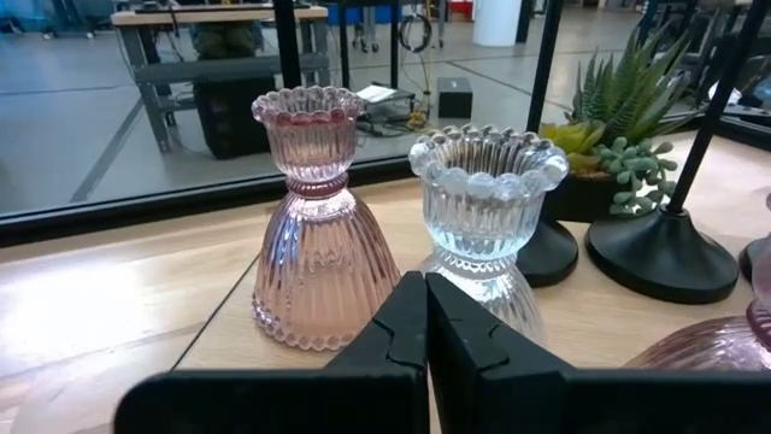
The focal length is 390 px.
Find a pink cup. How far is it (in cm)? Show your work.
Position in the image: (318, 242)
Edge pixels: (325, 87), (325, 350)
Apparent size = 350 - 87 = 263 px
Physical size ≈ 10.4 cm
Depth = focal length × physical size / apparent size = 390 × 10.4 / 263 = 15.4 cm
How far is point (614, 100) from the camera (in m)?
0.282
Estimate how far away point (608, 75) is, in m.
0.288
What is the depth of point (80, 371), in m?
0.203
